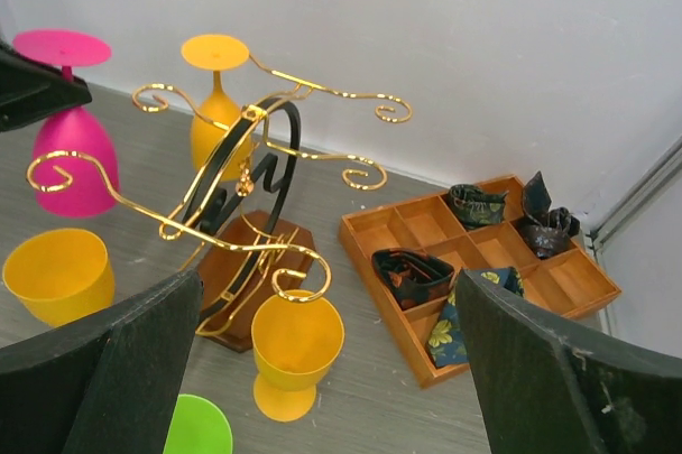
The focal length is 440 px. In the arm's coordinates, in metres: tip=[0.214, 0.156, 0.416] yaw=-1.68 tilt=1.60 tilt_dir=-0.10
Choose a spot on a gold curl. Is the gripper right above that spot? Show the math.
Gold curl: pixel (48, 156)
Where the gripper would land: below the image
Offset right in the image ~ -0.251 m
Offset up in the image ~ 0.246 m
Image right, in the arm's axes = (cos(yaw), sin(yaw)) = (cos(-1.68), sin(-1.68)) = (-0.109, -0.994)
Image up, in the arm's axes = (-sin(yaw), cos(yaw)) = (0.994, -0.109)
Move = offset right * image right + offset up * image up = -0.251 * (-0.109, -0.994) + 0.246 * (0.994, -0.109) = (0.272, 0.223) m
Target = tip + move = (0.214, 0.156) + (0.272, 0.223) = (0.486, 0.379) m
Distance to move = sqrt(0.272**2 + 0.223**2) = 0.352 m
Lined up (within 0.02 m)? 0.352 >= 0.02, so no
